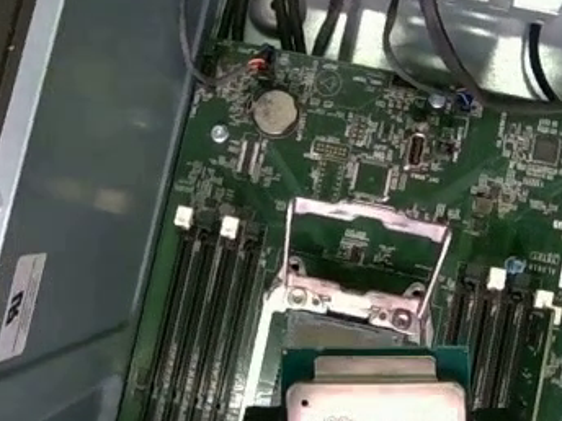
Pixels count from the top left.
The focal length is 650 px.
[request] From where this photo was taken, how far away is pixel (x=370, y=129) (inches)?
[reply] 11.4 in
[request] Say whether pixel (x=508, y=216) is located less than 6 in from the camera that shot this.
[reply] no
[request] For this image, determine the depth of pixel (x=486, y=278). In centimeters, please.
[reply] 27.2 cm
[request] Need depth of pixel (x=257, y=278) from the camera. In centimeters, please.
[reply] 29.4 cm
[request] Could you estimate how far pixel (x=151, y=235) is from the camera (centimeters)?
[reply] 29.3 cm
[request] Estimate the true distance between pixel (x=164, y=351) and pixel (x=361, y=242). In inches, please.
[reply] 3.9 in
